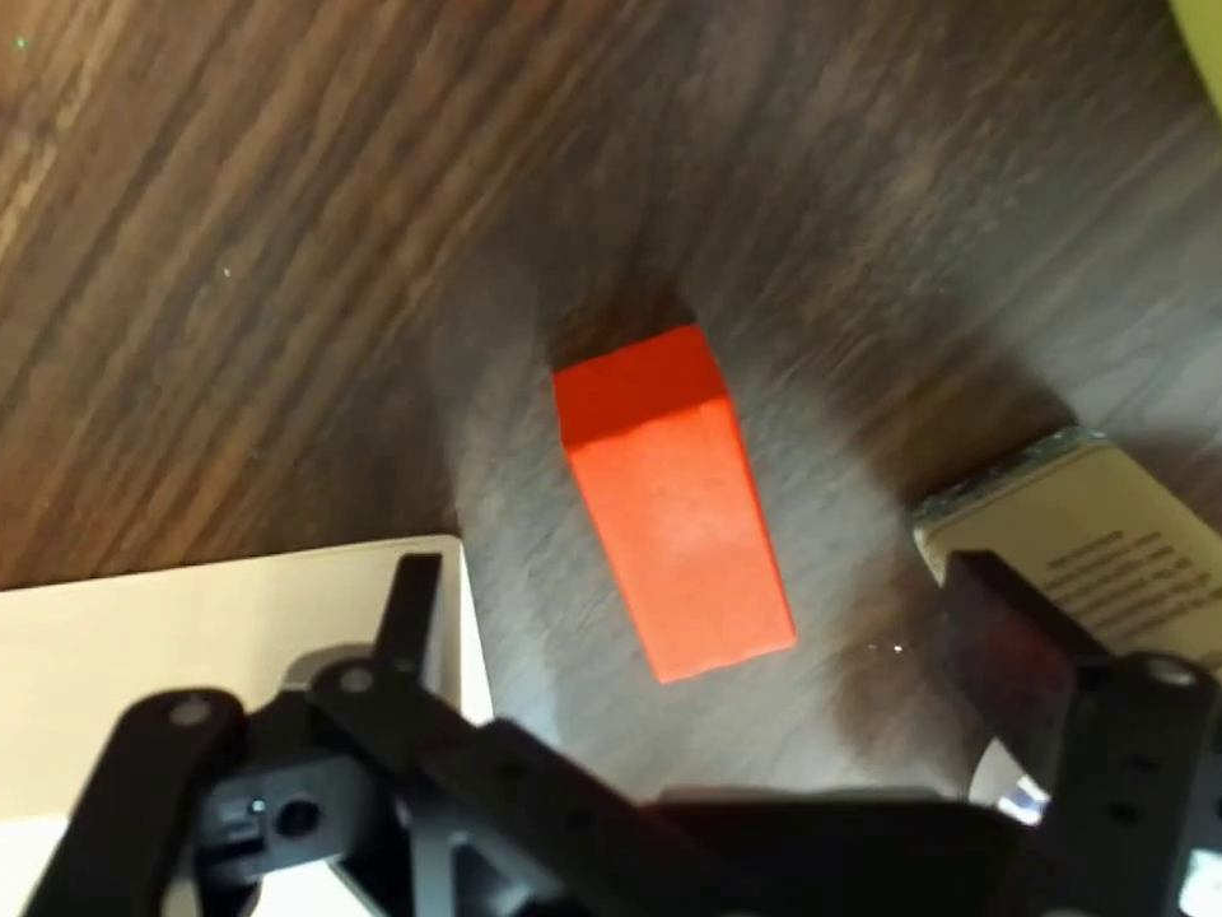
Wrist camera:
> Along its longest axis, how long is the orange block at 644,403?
6.4 cm
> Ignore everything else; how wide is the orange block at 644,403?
2.7 cm
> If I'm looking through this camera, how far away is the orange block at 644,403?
15.6 cm
